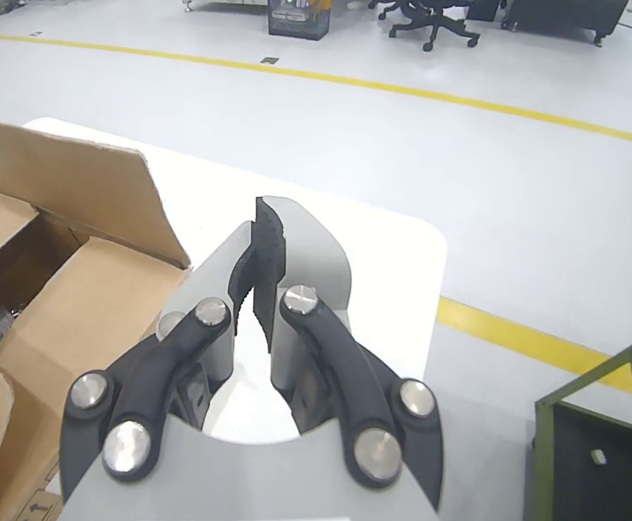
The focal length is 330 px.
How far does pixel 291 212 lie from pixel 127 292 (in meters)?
0.214

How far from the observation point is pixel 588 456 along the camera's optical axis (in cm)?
84.4

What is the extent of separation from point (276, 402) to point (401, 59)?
271.4cm

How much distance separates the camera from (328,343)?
0.080 metres

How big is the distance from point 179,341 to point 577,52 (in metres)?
3.746

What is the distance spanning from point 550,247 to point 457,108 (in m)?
1.054

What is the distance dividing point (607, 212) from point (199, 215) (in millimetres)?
1806

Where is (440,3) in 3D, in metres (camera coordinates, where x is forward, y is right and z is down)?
(2.509, 0.987, -2.000)

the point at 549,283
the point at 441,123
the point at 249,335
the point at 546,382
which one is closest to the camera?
the point at 249,335

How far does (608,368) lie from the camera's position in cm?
75.7

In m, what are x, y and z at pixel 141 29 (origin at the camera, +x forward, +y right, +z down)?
(2.720, -1.676, -2.217)

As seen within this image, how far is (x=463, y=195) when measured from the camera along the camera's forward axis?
1.557 meters

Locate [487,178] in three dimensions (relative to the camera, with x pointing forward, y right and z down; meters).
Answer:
(1.643, 0.793, -0.381)

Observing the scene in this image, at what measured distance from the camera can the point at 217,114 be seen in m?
1.855

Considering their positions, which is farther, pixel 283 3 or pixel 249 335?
pixel 283 3

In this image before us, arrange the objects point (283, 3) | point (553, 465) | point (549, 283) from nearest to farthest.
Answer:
point (553, 465) → point (549, 283) → point (283, 3)

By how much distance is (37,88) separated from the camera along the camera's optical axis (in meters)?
2.008

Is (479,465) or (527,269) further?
(527,269)

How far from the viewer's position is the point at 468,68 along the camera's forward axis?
236.5cm

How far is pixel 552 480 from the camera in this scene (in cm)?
80.7

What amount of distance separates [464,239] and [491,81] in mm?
1541

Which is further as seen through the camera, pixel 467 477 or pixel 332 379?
pixel 467 477

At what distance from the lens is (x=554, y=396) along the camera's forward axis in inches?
35.57
